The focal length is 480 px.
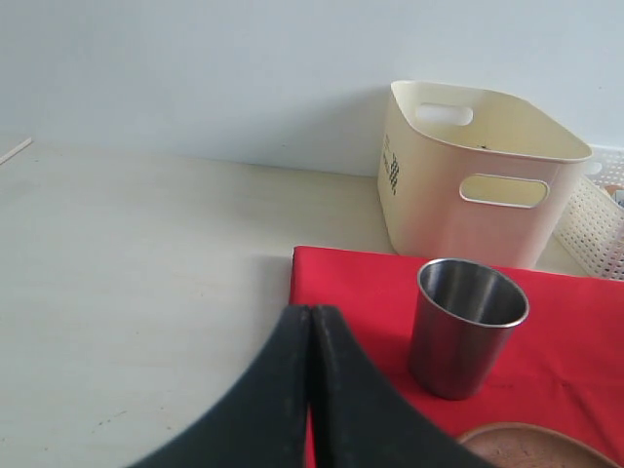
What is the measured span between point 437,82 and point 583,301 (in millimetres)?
316

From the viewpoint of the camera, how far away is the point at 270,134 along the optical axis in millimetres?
663

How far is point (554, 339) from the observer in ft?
1.330

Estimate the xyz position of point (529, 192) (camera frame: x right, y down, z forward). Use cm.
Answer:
(22.4, -2.0, 49.3)

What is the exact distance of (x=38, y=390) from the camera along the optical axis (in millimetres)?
326

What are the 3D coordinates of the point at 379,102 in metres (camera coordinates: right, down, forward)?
(0.092, -0.145, 0.637)

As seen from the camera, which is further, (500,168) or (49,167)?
(49,167)

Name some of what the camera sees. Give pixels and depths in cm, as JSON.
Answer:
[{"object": "steel cup", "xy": [468, 328], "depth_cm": 30.5}]

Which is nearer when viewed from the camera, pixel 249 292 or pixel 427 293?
pixel 427 293

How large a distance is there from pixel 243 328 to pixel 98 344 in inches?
4.30

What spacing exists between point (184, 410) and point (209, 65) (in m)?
0.436

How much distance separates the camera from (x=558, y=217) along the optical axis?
476mm

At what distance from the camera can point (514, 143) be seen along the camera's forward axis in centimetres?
60.6

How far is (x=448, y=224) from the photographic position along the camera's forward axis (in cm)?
47.0

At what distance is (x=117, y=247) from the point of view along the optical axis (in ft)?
1.565

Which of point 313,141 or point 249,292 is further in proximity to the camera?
point 313,141

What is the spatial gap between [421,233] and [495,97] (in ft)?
0.825

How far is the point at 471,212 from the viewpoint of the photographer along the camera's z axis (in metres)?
0.460
